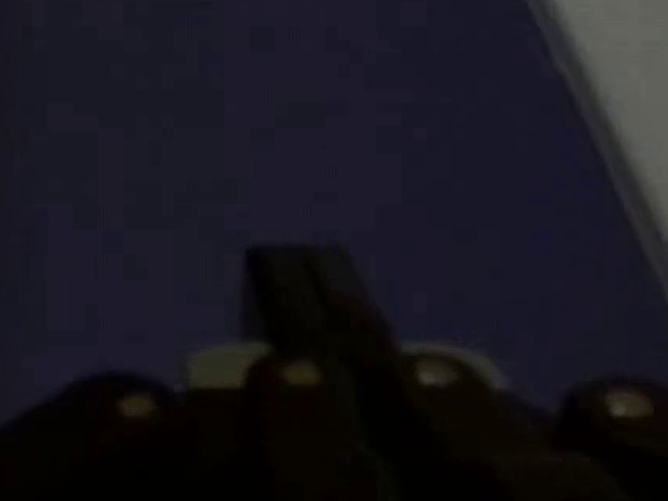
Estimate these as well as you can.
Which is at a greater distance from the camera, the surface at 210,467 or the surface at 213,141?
surface at 213,141
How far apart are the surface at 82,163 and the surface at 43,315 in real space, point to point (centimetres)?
5.3
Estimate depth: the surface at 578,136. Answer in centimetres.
34.1
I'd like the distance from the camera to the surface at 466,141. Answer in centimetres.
34.0
